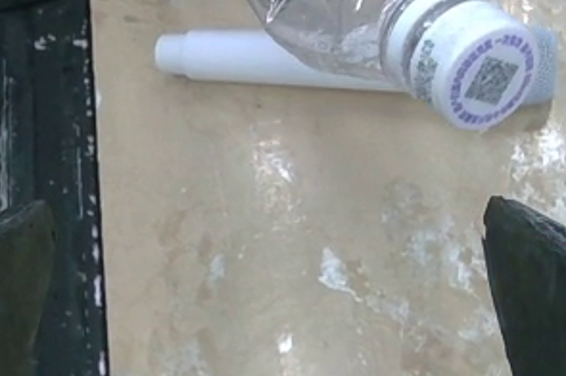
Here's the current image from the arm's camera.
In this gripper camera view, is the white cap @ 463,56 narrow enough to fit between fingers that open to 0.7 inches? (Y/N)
N

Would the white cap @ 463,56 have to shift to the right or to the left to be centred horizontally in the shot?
left

